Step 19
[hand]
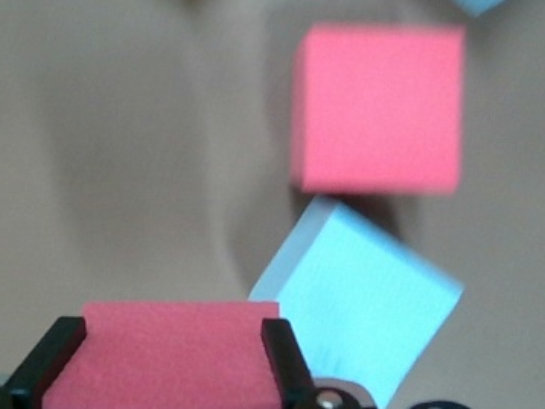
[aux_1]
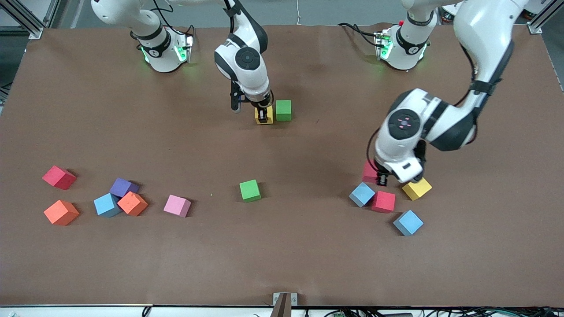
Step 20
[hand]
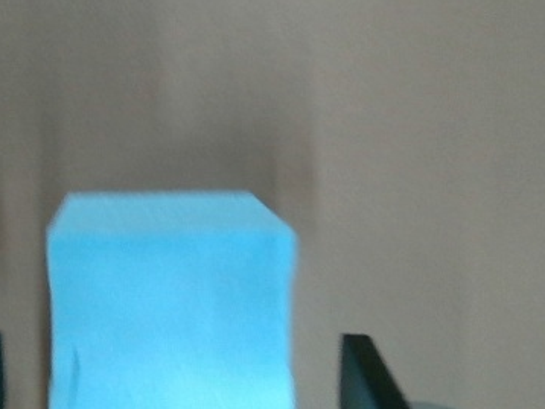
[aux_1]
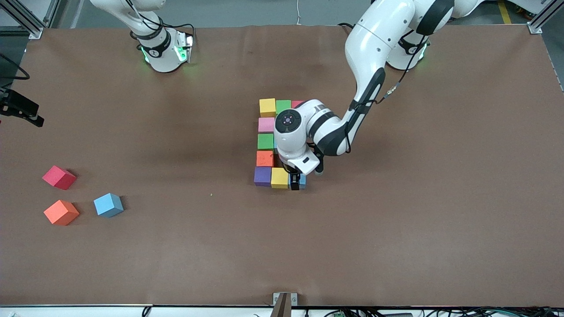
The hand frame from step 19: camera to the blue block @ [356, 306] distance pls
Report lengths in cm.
23.8
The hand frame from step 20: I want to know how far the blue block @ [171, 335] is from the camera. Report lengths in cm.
13.5
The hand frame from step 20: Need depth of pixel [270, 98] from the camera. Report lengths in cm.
19.6
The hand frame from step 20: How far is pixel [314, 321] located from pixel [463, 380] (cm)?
6.2
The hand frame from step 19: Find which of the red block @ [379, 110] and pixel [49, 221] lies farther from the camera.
pixel [49, 221]
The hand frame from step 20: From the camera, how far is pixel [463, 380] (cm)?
22.9
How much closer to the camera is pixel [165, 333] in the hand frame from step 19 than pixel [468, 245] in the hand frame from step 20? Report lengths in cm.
6.7
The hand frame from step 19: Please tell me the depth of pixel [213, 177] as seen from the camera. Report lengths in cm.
29.1
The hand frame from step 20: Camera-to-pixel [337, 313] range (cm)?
21.4
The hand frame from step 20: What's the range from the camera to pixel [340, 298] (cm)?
21.3
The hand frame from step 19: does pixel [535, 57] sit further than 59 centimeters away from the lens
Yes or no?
No
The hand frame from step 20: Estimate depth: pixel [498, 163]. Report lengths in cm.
21.9
